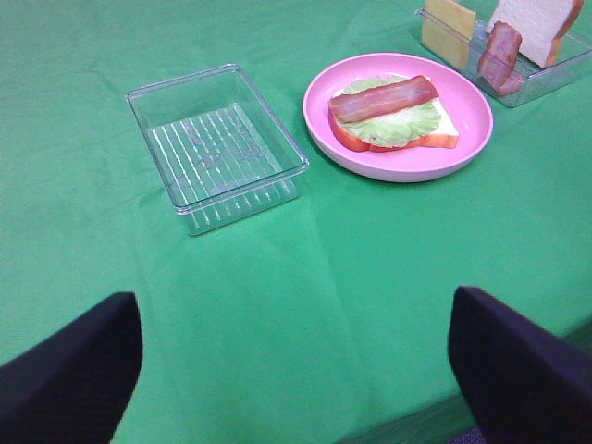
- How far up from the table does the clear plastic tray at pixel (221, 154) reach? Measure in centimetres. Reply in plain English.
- It stands 5 cm high.
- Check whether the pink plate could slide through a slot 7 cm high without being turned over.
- Yes
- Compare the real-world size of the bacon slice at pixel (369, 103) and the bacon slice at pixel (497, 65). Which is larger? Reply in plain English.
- That's the bacon slice at pixel (369, 103).
